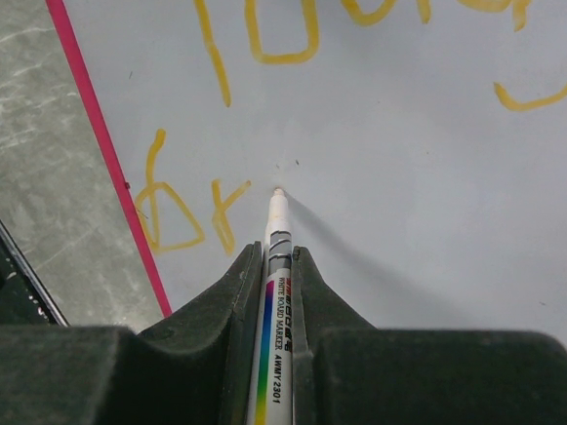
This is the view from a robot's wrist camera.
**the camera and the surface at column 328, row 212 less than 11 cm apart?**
no

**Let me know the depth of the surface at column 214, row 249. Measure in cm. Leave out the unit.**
22.2

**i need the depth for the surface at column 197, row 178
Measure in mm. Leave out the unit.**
194

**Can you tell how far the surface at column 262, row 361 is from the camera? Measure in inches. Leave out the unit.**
4.1

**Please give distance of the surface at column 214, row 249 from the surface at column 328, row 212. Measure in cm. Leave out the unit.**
6.4

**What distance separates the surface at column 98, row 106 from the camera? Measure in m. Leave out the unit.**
0.173

